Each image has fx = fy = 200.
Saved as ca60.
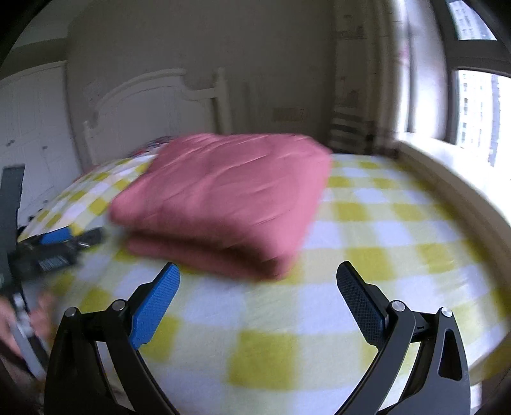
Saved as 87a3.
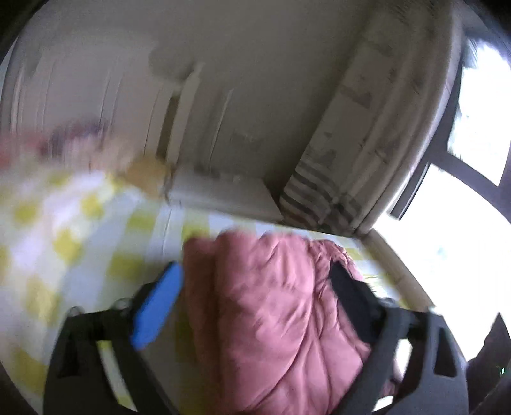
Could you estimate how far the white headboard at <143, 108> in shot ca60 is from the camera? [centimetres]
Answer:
119.2
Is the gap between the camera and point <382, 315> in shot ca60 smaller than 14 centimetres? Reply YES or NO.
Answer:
YES
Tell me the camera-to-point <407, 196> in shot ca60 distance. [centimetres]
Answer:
33.0
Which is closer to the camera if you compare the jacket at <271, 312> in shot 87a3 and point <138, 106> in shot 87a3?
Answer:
jacket at <271, 312> in shot 87a3
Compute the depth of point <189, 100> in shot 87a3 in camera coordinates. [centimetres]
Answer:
84.0
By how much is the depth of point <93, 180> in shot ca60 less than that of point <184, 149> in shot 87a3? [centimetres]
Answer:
49.6
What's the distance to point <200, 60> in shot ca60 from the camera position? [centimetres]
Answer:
99.6
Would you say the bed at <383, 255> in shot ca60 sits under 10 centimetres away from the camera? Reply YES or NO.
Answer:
NO
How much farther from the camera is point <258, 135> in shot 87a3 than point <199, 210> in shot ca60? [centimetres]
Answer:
86.7
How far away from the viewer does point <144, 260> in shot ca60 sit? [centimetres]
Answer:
25.7
